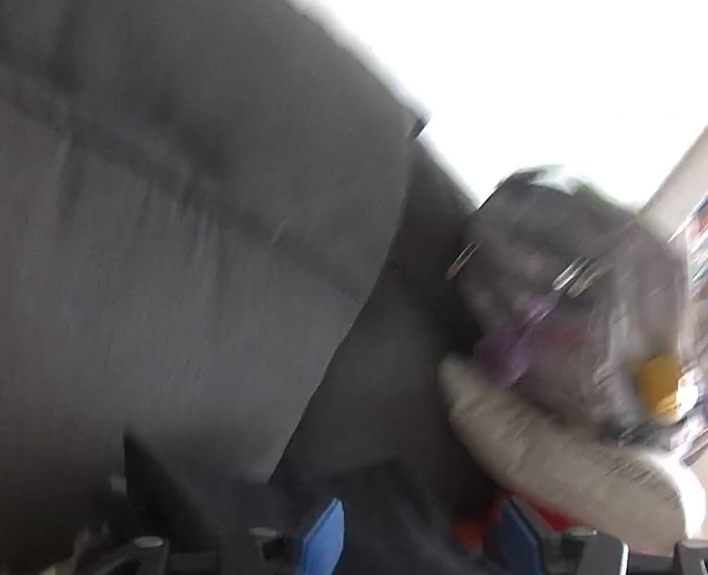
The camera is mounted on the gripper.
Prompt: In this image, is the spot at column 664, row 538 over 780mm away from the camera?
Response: Nope

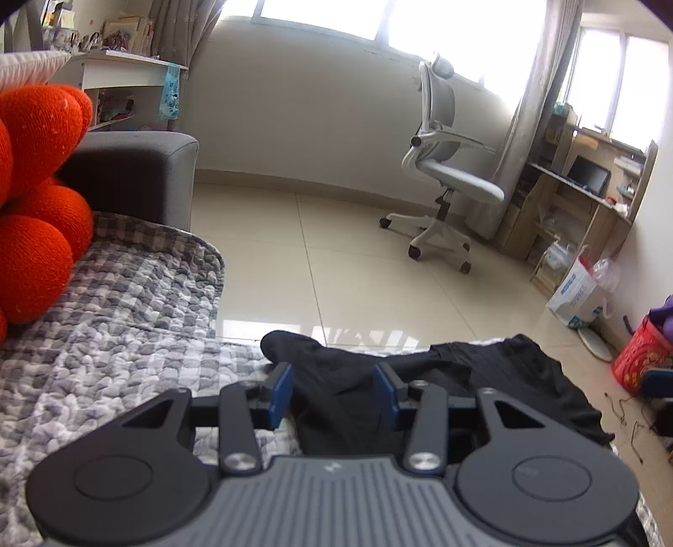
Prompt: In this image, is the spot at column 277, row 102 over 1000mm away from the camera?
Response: Yep

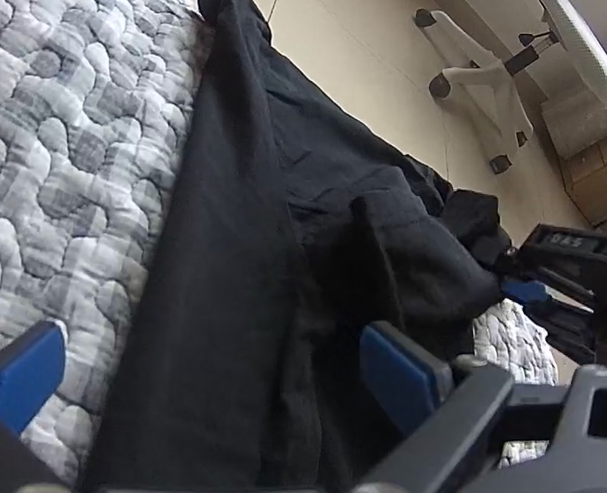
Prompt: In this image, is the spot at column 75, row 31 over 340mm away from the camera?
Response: Nope

